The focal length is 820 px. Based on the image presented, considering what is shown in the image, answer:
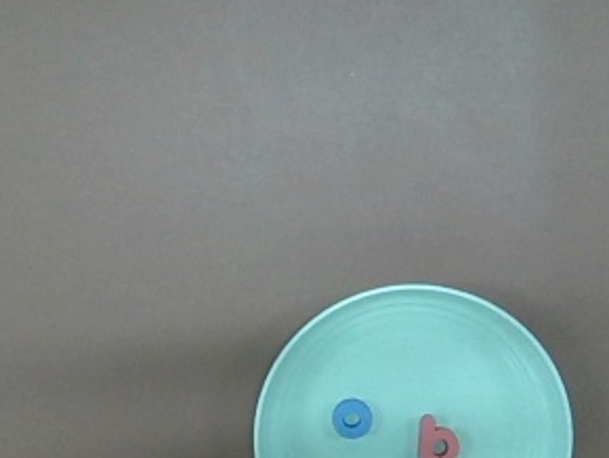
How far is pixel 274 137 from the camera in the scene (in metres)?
0.52

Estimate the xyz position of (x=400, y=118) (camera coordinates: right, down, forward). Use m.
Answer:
(0.059, -0.067, 0.518)

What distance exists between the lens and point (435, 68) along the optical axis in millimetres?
516

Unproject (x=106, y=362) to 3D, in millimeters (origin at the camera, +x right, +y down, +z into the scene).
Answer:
(-131, 88, 527)

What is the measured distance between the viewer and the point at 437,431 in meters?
0.51

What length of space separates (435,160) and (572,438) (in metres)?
0.19

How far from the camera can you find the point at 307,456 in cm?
51.5

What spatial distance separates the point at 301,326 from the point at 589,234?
18.9cm

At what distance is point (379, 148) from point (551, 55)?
118 mm

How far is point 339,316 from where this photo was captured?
503 mm

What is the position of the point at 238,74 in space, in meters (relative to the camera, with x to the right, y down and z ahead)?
(-0.042, -0.095, 0.519)

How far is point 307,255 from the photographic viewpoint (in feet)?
1.71

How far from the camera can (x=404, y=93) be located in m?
0.52

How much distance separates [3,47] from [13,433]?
0.25 meters

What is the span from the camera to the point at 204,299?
0.52 metres

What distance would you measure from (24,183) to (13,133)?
33 mm

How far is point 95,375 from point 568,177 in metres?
0.33

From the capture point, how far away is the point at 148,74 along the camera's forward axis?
52.1cm
